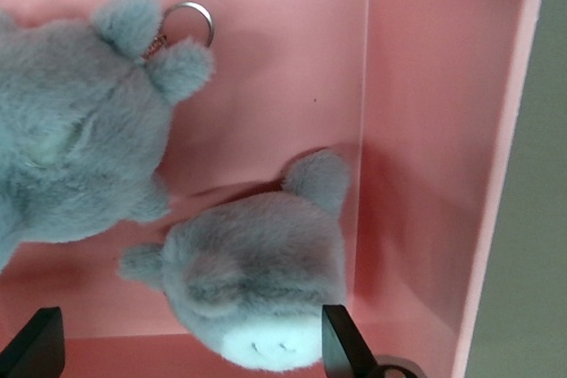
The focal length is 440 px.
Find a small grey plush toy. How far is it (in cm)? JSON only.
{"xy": [247, 271], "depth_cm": 17.3}
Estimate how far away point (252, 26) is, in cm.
19.7
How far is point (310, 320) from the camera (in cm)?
17.3
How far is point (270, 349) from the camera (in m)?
0.180
